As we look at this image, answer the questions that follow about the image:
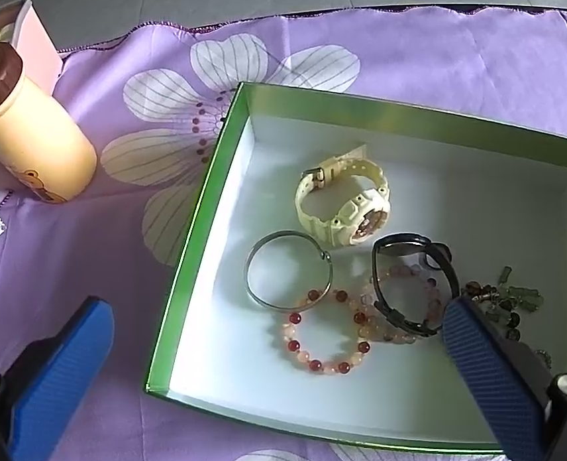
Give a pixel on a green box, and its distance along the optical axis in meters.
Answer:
(416, 123), 0.261 meters

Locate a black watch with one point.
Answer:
[412,279]

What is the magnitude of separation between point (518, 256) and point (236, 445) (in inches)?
9.67

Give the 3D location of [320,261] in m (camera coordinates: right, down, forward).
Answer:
(0.026, 0.022, 0.288)

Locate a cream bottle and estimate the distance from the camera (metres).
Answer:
[32,133], 0.249 metres

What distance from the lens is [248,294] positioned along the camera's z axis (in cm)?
28.1

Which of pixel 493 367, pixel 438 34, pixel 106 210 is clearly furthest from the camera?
pixel 438 34

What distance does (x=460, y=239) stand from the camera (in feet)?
0.94

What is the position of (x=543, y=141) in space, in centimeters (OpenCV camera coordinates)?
(18.4, -5.7, 24.0)

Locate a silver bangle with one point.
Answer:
(287, 269)

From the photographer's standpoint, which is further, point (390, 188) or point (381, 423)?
point (390, 188)

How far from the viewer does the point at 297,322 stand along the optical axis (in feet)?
0.89

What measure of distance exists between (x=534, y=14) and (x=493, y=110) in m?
0.19

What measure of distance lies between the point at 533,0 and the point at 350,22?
44.40 inches

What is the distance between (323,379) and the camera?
10.17 inches

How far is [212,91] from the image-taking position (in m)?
0.35

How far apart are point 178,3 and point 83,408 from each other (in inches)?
45.59

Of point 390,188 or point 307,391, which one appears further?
point 390,188

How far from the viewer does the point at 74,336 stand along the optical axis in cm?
8.7

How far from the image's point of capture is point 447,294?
271 mm

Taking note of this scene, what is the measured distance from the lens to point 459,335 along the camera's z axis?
10.2 cm

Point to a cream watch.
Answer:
(346, 193)
